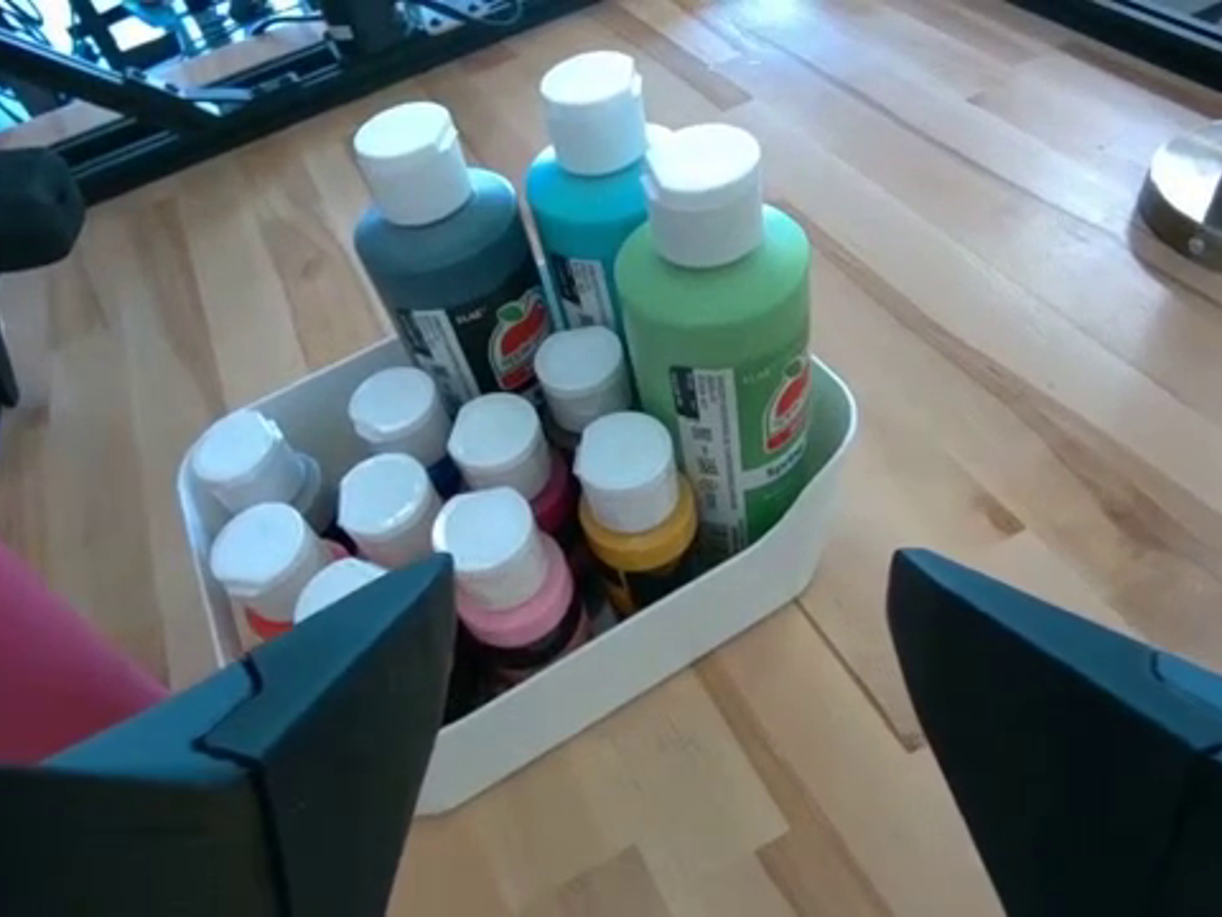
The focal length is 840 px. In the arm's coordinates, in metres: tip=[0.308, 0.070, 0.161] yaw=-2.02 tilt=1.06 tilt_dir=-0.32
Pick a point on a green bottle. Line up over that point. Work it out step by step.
Green bottle: at (711, 271)
Where the gripper would land: (788, 889)
Offset right in the picture ~ 0.005 m (measured parallel to the ground, though from here the point appears left of the landing spot)
Offset up in the picture ~ 0.105 m
Picture right, in the arm's axes = (cos(yaw), sin(yaw)) = (cos(-2.02), sin(-2.02)) = (-0.434, -0.901)
Picture up, in the arm's axes = (-sin(yaw), cos(yaw)) = (0.901, -0.434)
Move = offset right * picture right + offset up * picture up = 0.005 * (-0.434, -0.901) + 0.105 * (0.901, -0.434) = (0.092, -0.050) m
New position = tip + move = (0.308, 0.070) + (0.092, -0.050) = (0.400, 0.020) m
Length of the move = sqrt(0.092**2 + (-0.050)**2) = 0.105 m
Lined up already (within 0.02 m)? 0.105 >= 0.02, so no
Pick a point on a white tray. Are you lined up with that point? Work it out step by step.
White tray: at (650, 648)
Where the gripper would land: (788, 889)
Offset right in the picture ~ -0.033 m
Offset up in the picture ~ 0.063 m
Picture right, in the arm's axes = (cos(yaw), sin(yaw)) = (cos(-2.02), sin(-2.02)) = (-0.434, -0.901)
Picture up, in the arm's axes = (-sin(yaw), cos(yaw)) = (0.901, -0.434)
Move = offset right * picture right + offset up * picture up = -0.033 * (-0.434, -0.901) + 0.063 * (0.901, -0.434) = (0.071, 0.002) m
New position = tip + move = (0.308, 0.070) + (0.071, 0.002) = (0.379, 0.072) m
Length of the move = sqrt(0.071**2 + 0.002**2) = 0.071 m
Lined up (within 0.02 m)? 0.071 >= 0.02, so no
